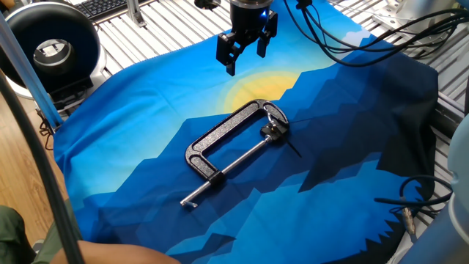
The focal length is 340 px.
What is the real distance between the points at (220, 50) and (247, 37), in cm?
5.8
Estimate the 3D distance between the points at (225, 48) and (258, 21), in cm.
7.8
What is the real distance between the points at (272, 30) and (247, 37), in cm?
8.5
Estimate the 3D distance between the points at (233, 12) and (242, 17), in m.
0.022
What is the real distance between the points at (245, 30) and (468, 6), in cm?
37.8
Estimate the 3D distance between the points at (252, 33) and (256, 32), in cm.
1.0
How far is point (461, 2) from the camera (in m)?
0.364
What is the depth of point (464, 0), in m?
0.356
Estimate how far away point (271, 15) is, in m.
0.690
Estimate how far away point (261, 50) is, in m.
0.753
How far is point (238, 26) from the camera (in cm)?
63.8
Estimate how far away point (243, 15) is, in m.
0.613
